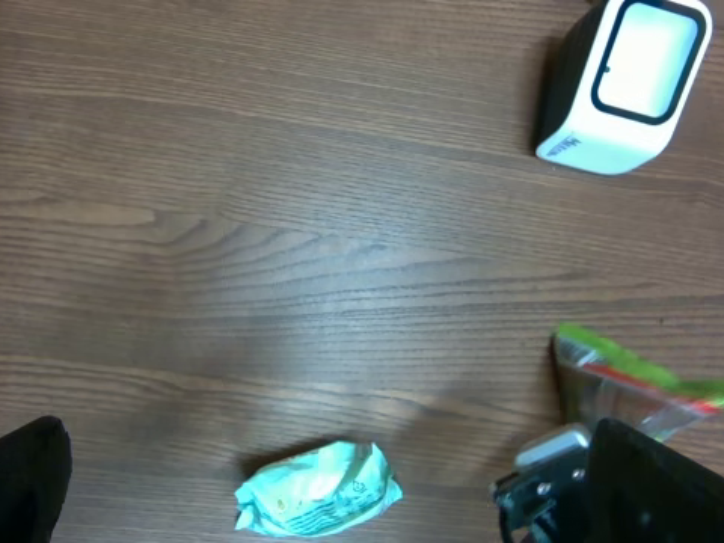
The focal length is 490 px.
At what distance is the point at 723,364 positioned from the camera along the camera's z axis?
47.7 cm

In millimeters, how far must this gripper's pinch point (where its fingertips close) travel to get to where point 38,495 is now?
49

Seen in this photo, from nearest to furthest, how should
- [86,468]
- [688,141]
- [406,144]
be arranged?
[86,468] < [406,144] < [688,141]

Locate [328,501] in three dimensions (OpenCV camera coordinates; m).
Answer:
(-0.025, 0.165, 0.349)

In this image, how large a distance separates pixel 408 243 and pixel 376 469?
0.181m

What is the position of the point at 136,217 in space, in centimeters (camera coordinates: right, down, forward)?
(-17.7, -4.2, 37.1)

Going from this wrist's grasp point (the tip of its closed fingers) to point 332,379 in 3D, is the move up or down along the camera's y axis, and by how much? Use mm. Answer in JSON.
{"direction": "down", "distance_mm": 53}

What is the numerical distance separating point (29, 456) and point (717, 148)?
1.933 ft

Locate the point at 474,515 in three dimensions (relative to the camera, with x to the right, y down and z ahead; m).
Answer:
(0.093, 0.204, 0.416)

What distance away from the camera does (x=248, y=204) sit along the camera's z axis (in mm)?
391

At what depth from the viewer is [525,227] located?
0.443m

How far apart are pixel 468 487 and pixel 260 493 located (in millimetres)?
184

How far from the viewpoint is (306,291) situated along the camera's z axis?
39.6cm

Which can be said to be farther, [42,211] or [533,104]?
[533,104]

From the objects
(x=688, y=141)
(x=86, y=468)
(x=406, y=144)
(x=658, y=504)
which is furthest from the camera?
(x=688, y=141)

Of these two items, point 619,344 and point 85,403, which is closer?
point 85,403

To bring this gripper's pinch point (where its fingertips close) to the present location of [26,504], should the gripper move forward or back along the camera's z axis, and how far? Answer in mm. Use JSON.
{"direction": "back", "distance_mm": 18}

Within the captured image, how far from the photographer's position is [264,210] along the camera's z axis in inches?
15.49

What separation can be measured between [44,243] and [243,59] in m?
0.216

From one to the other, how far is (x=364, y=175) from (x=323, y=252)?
7.4 centimetres

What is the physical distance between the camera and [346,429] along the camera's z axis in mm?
396

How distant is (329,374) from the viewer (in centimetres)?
39.6

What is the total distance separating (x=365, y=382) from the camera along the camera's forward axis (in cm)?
40.2

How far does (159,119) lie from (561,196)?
35.2cm

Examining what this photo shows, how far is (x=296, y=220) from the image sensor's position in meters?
0.398

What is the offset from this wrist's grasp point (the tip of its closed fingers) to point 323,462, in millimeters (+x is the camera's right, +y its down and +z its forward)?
(-20, 105, 260)
